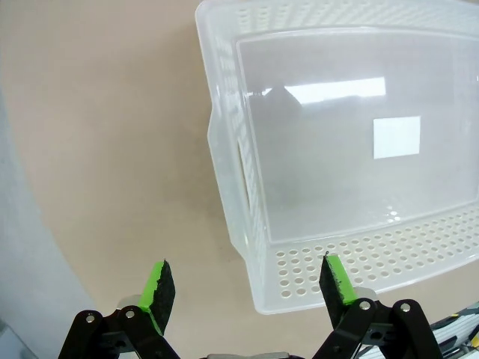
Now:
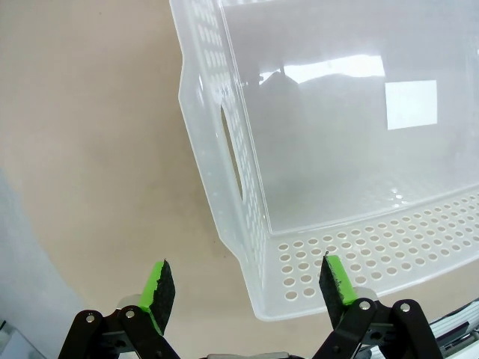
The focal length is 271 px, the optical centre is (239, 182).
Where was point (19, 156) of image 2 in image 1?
[45, 161]
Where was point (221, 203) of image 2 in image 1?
[234, 213]
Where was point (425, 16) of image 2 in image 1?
[415, 56]
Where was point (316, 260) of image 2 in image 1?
[308, 266]
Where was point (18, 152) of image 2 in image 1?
[44, 156]
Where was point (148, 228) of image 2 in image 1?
[163, 232]
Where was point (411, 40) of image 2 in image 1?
[400, 78]
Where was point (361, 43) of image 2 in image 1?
[356, 82]
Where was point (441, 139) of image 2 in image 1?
[424, 165]
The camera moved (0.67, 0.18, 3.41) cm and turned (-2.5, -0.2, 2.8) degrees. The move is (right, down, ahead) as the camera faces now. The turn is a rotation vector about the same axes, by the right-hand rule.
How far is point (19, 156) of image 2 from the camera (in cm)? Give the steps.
In image 1: (45, 161)
Lens distortion: too large to triangulate
Depth by eye ≈ 19.5 cm
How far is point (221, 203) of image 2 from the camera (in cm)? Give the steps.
In image 1: (234, 213)
Lens distortion: small
Corrected for the turn = (234, 213) rotated by (2.5, 0.2, -2.8) degrees = (236, 201)
Shift in x = 236 - 221 = 15 px
Pixels from centre = 236 - 239 = -3 px
Depth = (focal length · move right - pixels from centre · move ahead) / shift = (271 · 0.67 - (-3) · 3.41) / 15 = (181.57 - (-10.23)) / 15 = 191.8 / 15 = 12.8 cm
